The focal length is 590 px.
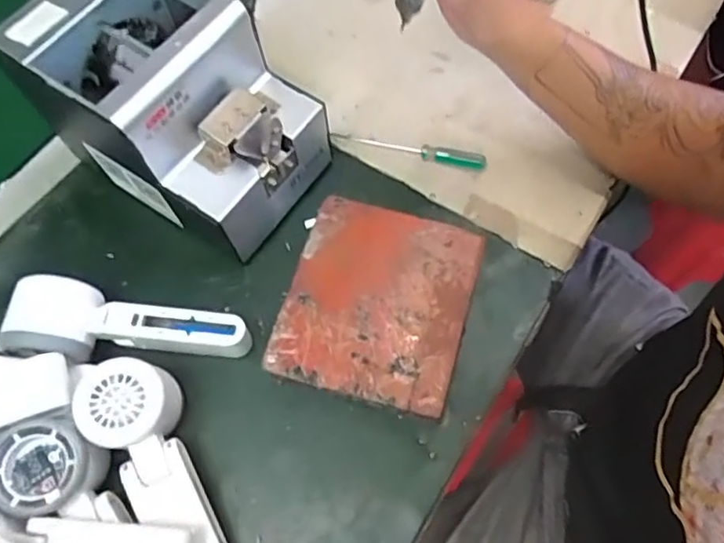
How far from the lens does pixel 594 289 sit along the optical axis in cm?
63.3

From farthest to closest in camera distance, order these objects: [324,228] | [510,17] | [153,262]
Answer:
[153,262], [324,228], [510,17]

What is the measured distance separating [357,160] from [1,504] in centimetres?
35.6

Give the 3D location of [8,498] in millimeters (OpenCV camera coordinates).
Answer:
(-219, 141, 388)

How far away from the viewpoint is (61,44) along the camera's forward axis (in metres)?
0.413

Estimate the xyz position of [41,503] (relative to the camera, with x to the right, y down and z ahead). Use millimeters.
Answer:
(-199, 145, 388)

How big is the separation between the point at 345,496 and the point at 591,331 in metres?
0.328

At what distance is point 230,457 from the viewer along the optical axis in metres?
0.430

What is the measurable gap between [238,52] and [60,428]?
0.926 ft

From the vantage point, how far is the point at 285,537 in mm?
411

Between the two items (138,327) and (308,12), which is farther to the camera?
(308,12)

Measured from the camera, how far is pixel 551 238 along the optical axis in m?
0.487

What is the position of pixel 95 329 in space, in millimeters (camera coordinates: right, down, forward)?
(-191, 42, 443)

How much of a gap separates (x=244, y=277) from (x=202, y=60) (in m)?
0.171

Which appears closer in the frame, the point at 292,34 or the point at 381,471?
the point at 381,471

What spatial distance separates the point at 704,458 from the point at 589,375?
297mm

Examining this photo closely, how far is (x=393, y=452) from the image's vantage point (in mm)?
431

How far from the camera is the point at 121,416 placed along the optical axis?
15.79 inches

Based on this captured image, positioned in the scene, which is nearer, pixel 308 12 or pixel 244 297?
pixel 244 297

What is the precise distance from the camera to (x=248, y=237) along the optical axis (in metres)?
0.465

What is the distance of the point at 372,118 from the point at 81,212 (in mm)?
264

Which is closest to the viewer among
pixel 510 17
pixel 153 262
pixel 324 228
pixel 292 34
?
pixel 510 17

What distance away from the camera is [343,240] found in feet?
1.493
